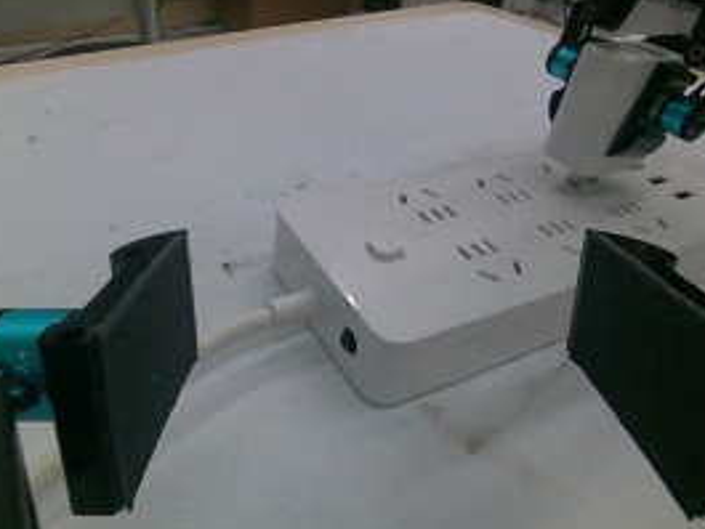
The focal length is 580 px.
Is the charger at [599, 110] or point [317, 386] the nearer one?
Point [317, 386]

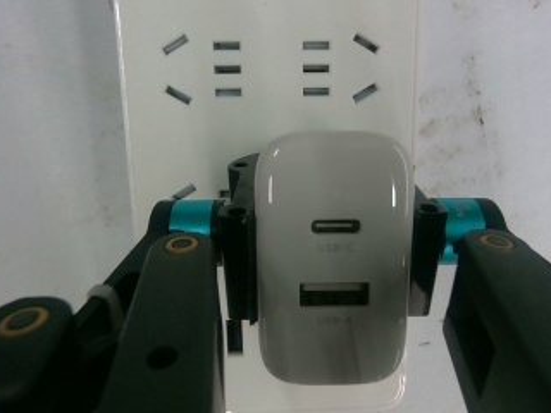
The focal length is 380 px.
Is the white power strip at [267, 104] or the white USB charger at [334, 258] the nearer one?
The white USB charger

